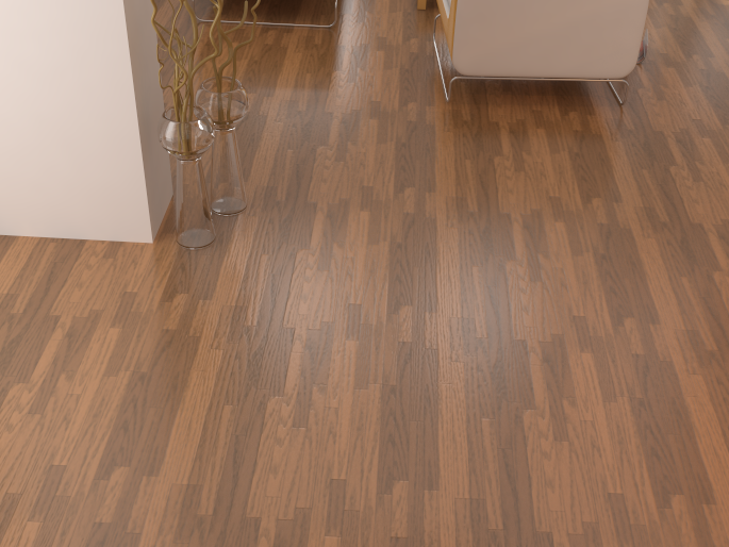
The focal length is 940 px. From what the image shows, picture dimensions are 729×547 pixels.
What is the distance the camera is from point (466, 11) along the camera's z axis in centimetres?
433

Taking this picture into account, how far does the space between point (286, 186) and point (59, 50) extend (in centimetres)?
113

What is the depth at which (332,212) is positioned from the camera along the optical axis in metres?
3.85

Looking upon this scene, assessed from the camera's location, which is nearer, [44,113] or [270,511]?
[270,511]

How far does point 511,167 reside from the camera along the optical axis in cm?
418

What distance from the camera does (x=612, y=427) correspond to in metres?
2.93

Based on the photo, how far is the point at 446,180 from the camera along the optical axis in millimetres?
4074

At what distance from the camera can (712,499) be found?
107 inches

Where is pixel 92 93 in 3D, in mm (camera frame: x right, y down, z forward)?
(-936, -621, 3269)

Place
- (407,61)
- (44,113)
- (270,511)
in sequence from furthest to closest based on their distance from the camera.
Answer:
1. (407,61)
2. (44,113)
3. (270,511)

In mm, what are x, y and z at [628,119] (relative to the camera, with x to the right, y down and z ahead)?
(1303, -759, 4582)

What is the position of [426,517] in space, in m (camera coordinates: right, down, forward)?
(0.17, 0.68, 2.64)

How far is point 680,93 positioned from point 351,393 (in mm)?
2816

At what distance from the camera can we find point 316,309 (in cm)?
335

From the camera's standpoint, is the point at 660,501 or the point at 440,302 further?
the point at 440,302

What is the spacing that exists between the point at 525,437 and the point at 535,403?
0.51 feet

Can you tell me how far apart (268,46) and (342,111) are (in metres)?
0.84

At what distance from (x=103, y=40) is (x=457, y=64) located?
1887 millimetres

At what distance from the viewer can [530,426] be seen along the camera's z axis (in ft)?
9.60

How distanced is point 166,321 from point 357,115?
5.51ft

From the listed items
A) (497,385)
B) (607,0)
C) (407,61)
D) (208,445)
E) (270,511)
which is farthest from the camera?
(407,61)

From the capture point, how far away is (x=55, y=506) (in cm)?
265

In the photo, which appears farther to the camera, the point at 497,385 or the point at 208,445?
the point at 497,385
